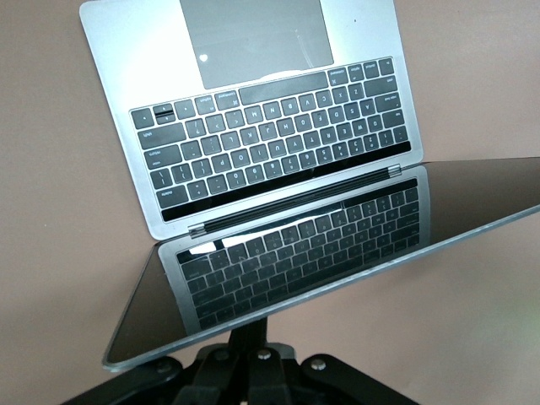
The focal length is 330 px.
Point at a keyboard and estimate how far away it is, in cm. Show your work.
Pixel: (259, 138)
Edge pixels: (147, 166), (400, 103)
Apparent size = √((400 - 147)² + (166 - 103)²) = 261 px
Physical size ≈ 26.9 cm
Distance from the camera = focal length × physical size / apparent size = 330 × 26.9 / 261 = 34.0 cm
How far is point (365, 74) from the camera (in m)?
0.341
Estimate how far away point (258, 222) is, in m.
0.288
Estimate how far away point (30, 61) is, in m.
0.270
